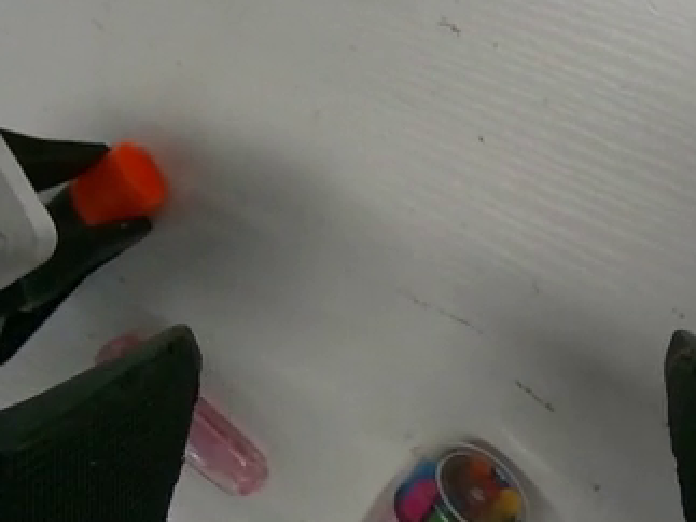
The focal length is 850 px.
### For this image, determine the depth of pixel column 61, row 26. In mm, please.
344mm

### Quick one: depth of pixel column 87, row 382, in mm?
122mm

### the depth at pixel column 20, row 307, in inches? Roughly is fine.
10in

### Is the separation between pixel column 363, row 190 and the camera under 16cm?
no

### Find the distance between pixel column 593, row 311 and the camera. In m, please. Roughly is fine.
0.27m

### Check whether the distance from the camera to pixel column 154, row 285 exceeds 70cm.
no

